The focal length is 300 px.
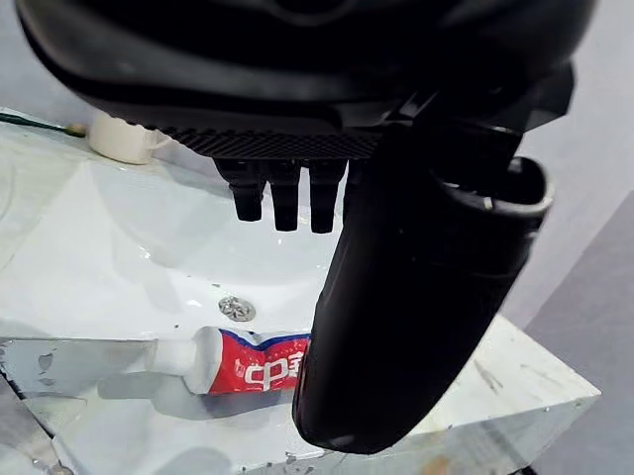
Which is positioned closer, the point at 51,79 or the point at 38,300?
the point at 38,300

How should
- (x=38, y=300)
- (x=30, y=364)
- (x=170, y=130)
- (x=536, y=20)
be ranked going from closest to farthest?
(x=536, y=20)
(x=170, y=130)
(x=30, y=364)
(x=38, y=300)

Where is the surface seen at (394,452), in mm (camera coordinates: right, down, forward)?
(41, 132, 198)

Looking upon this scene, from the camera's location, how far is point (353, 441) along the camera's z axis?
7.1 cm

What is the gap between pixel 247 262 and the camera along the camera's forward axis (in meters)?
0.490

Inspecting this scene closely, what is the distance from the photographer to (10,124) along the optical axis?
34.6cm

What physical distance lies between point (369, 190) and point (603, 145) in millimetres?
1030

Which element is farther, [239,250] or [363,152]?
[239,250]

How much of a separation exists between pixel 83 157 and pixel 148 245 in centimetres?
12.7

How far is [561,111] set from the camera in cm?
4.8

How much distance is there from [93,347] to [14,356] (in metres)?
0.030

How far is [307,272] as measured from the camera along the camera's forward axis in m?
0.538

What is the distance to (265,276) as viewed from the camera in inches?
19.93

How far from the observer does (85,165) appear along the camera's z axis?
13.61 inches

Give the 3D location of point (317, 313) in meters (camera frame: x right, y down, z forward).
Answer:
(-0.003, 0.014, 0.066)

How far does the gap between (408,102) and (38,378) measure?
0.610ft

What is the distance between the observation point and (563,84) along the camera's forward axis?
0.151 feet

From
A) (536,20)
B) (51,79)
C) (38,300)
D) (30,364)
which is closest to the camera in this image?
(536,20)

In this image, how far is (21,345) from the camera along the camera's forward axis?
0.141m

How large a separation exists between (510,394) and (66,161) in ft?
1.710

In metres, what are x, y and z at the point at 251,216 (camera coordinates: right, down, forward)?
(-0.041, -0.018, 0.152)

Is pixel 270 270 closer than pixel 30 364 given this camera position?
No

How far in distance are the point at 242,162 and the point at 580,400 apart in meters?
0.450
